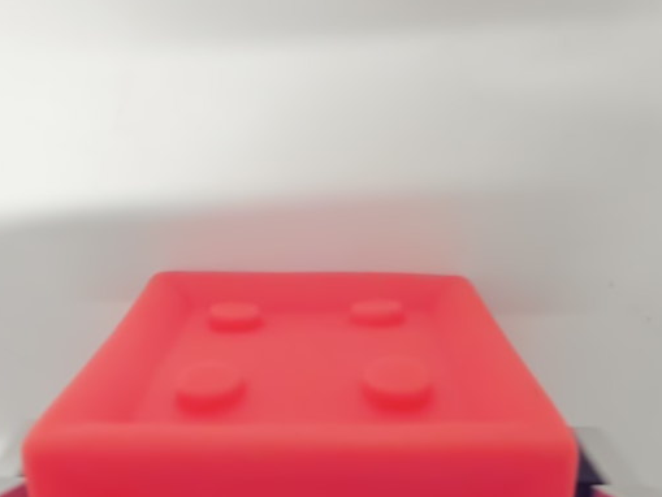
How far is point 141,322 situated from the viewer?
96 millimetres

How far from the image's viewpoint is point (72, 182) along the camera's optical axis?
4.31 inches

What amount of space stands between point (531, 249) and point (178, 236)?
0.060 meters

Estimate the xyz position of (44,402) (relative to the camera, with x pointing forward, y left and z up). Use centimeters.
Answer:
(12.0, 5.2, -2.8)

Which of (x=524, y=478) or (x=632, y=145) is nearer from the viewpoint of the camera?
(x=524, y=478)

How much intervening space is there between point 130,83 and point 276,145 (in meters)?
0.025

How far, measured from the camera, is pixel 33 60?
0.104 metres

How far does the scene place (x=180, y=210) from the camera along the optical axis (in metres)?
0.111

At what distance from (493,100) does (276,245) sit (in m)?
0.042

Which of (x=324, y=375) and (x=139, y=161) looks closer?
(x=324, y=375)

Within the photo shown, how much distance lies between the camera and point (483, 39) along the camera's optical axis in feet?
0.340

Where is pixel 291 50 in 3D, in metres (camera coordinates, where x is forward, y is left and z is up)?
(0.104, 0.006, 0.031)

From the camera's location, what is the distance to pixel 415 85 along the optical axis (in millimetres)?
106

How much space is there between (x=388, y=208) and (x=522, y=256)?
25 millimetres

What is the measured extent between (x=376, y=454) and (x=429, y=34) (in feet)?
0.214

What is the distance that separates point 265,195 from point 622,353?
6.9 centimetres

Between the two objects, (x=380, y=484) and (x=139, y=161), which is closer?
(x=380, y=484)

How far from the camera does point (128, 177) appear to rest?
0.109 meters

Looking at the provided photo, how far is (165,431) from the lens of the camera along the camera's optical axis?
71 millimetres

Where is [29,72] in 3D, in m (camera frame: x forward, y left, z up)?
(0.105, 0.047, 0.028)

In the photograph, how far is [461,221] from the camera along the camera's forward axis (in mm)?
111
